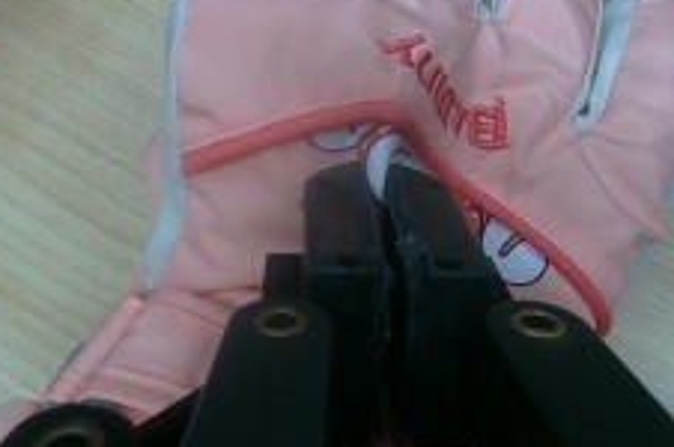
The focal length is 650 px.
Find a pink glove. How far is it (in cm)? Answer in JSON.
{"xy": [419, 22], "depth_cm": 12.3}
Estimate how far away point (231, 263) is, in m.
0.11
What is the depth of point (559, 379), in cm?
6.2
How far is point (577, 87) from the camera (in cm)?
13.2
